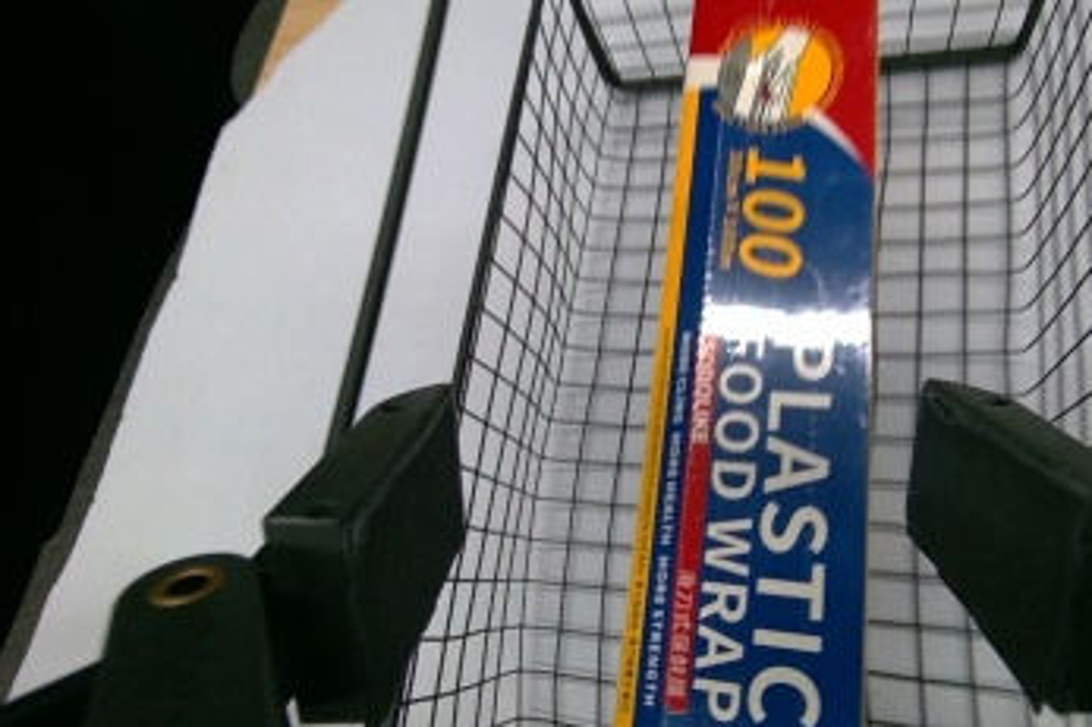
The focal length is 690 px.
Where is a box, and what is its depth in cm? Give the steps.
Position in the image: (782, 391)
Opposite edges: (655, 375), (869, 380)
Apparent span = sqrt((869 - 655)**2 + (380 - 375)**2) = 214 px
Physical span ~ 4.9 cm
Depth = focal length * physical span / apparent span = 690 * 4.9 / 214 = 15.8 cm
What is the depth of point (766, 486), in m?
0.150
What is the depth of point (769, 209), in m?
0.171
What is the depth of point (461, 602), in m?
0.225
